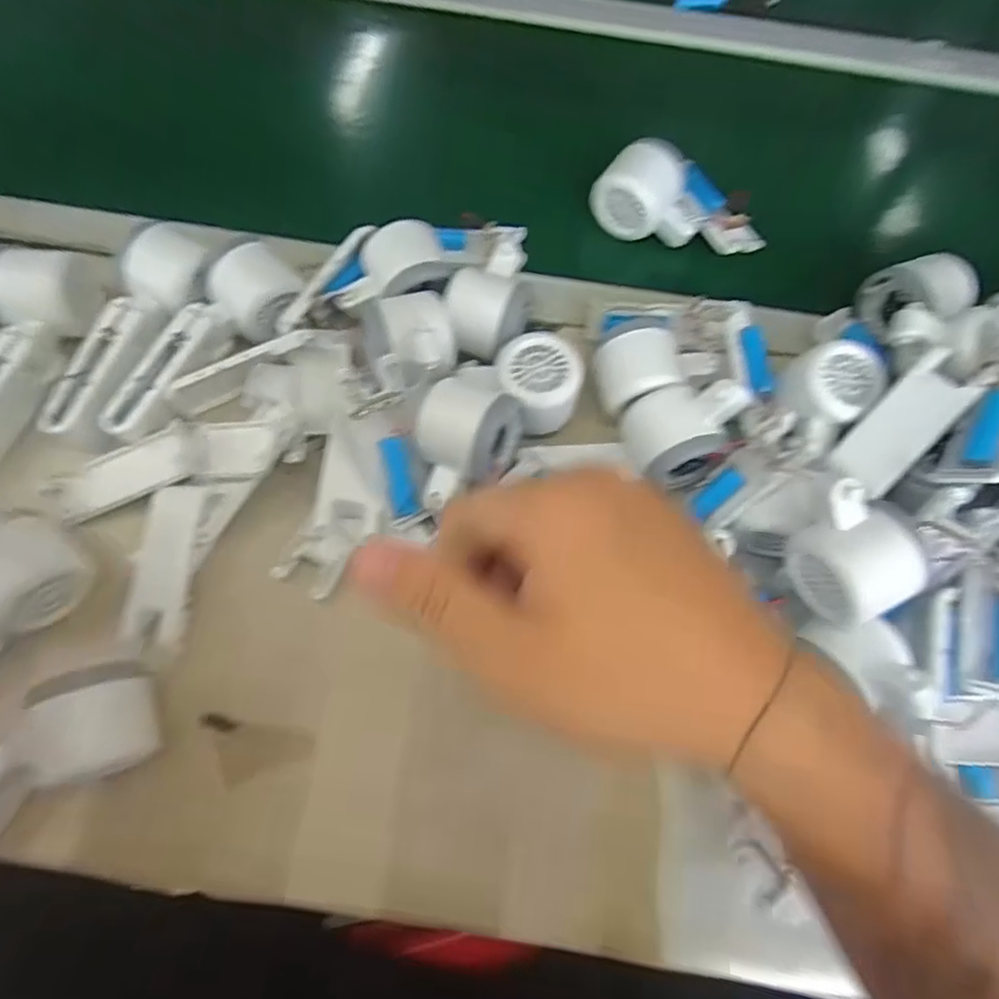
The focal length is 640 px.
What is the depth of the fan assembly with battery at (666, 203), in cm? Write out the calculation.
Endpoints: (634, 141), (749, 254)
True size ≈ 12.9 cm
Apparent size = √((749 − 634)² + (254 − 141)²) = 161 px
Depth = focal length × true size / apparent size = 640 × 12.9 / 161 = 51.3 cm
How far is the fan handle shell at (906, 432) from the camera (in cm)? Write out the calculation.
Endpoints: (950, 352), (834, 472)
True size ≈ 10.3 cm
Apparent size = √((950 − 834)² + (472 − 352)²) = 167 px
Depth = focal length × true size / apparent size = 640 × 10.3 / 167 = 39.5 cm
